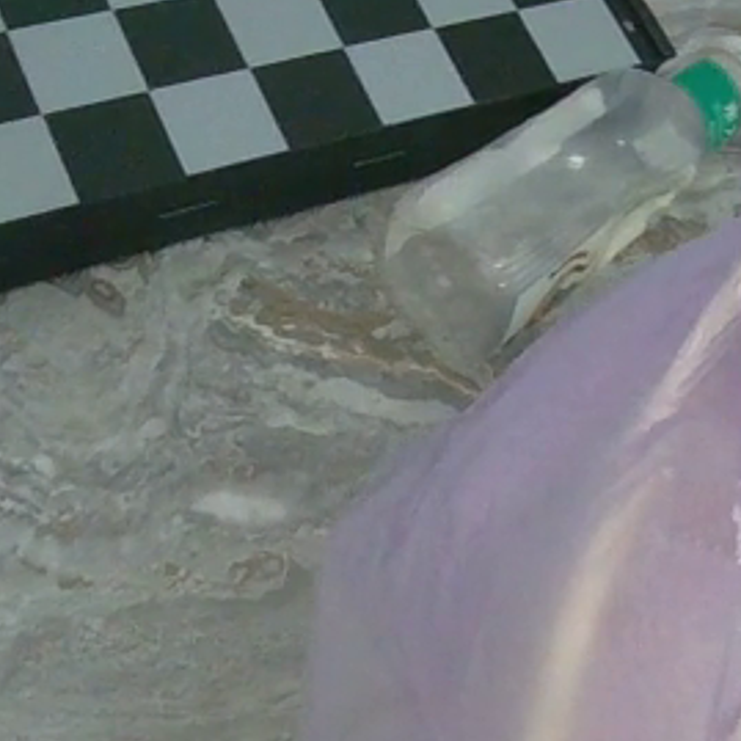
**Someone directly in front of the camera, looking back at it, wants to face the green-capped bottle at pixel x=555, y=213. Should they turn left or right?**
Left.

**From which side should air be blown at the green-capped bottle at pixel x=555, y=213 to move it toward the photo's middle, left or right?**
Right.

